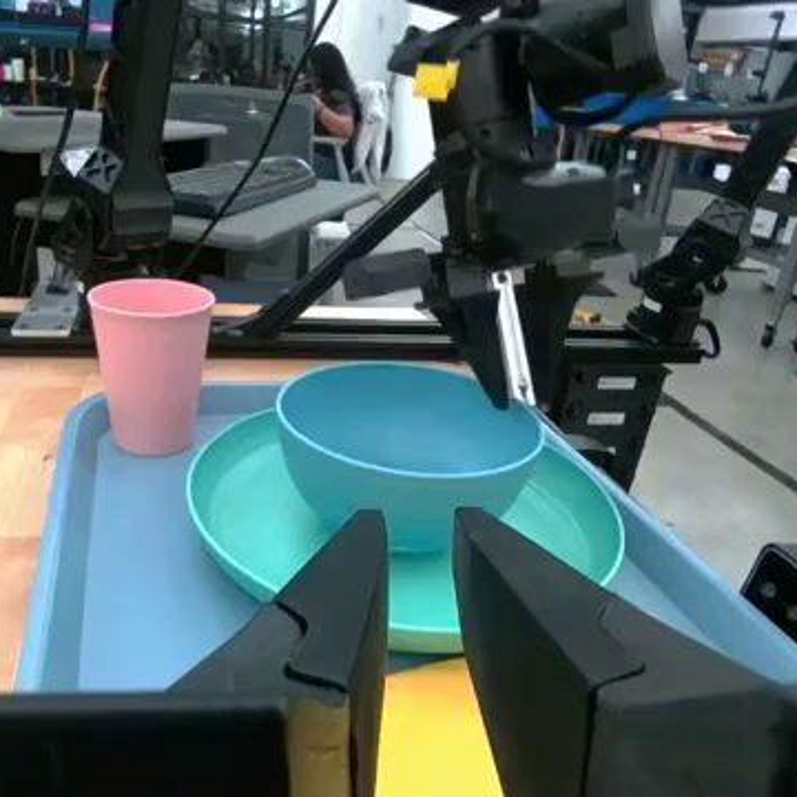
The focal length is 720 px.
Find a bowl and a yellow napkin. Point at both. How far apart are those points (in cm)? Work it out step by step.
Bowl: pixel (401, 446), depth: about 47.9 cm
Yellow napkin: pixel (437, 760), depth: about 29.0 cm
Gap across the image: about 11.7 cm
Depth gap = 47.9 - 29.0 = 18.9 cm
Total distance = sqrt(gap across the image^2 + depth gap^2) = sqrt(11.7^2 + 18.9^2) = 22.2 cm
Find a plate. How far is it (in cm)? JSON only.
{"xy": [264, 532], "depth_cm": 41.9}
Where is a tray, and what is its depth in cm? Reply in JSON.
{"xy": [136, 601], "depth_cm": 36.7}
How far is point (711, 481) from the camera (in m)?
2.416
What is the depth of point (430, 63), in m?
0.382
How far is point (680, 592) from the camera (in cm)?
39.7
